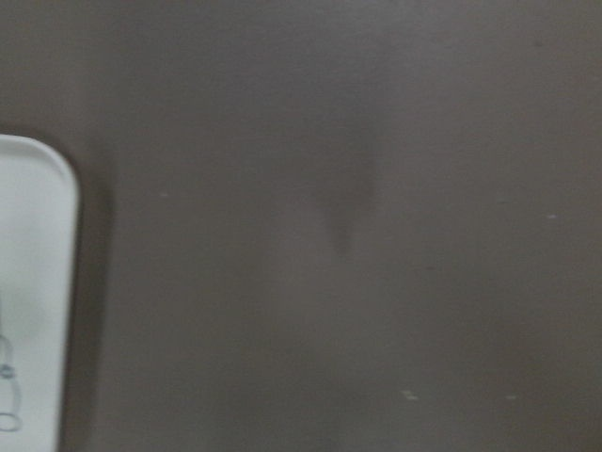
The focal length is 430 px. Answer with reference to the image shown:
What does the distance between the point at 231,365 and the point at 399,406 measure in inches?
4.51

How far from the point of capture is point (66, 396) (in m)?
0.284

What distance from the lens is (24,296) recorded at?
0.276 metres

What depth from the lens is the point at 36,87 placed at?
0.263m

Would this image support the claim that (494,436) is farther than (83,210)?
Yes

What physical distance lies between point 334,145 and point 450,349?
0.504 ft

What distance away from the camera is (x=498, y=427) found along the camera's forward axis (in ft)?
0.962

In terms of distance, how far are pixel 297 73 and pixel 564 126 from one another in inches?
6.73

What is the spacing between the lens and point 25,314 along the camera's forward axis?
0.277 metres

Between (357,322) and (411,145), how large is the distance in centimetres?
11.8

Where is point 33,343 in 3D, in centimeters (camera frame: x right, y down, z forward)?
(-17.3, 7.6, 27.9)

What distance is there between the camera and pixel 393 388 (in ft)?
0.947

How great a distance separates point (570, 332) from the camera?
28.8 cm

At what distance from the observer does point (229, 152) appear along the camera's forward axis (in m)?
0.270

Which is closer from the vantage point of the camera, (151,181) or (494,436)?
(151,181)

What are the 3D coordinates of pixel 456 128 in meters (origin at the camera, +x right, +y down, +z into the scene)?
(0.097, -0.060, 0.272)

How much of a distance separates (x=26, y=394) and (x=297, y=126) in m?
0.246

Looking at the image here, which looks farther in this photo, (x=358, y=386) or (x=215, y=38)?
(x=358, y=386)

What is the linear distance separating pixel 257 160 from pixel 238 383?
0.478 ft

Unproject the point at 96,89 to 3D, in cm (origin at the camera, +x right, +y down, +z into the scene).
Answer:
(-12.5, -8.2, 26.4)

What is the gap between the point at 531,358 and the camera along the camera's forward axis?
0.289m
